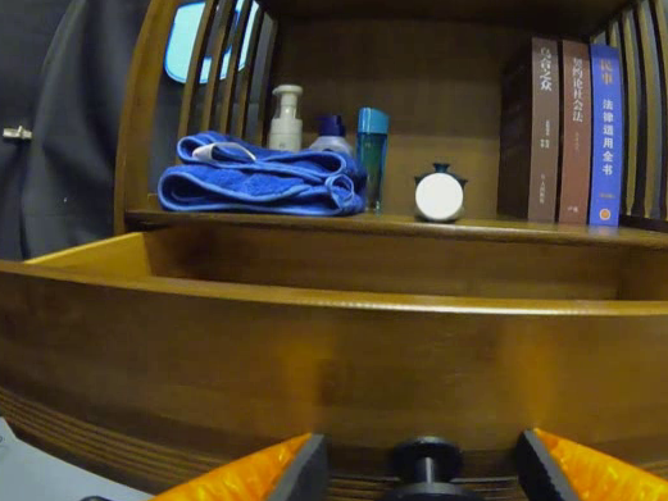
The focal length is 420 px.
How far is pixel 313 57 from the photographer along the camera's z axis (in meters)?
0.635

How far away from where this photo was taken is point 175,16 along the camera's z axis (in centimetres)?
34.7

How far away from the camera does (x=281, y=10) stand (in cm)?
58.0

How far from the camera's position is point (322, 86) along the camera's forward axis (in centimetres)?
63.7

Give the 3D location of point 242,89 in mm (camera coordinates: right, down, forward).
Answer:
(-142, -264, 559)

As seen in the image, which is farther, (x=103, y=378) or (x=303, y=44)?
(x=303, y=44)

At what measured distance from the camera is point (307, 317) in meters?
0.133

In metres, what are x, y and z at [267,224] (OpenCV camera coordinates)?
(-0.053, -0.023, 0.328)

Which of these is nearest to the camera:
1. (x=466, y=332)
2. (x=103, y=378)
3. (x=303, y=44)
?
(x=466, y=332)

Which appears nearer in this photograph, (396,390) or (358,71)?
(396,390)

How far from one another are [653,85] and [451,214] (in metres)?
0.334

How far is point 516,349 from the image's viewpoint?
0.123 m

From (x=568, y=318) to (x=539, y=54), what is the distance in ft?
1.507

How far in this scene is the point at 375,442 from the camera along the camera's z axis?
13.7cm

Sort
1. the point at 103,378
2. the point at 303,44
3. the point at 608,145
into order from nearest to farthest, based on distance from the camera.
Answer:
the point at 103,378 < the point at 608,145 < the point at 303,44

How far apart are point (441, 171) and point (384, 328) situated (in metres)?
0.436

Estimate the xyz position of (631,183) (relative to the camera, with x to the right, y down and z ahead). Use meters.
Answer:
(0.354, -0.099, 0.412)

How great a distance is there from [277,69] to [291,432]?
2.179 ft

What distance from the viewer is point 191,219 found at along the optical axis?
337 mm

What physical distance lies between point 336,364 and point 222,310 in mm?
44

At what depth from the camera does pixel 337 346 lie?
0.133 m

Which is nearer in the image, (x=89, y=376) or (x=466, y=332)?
(x=466, y=332)

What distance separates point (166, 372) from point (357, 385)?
0.245ft
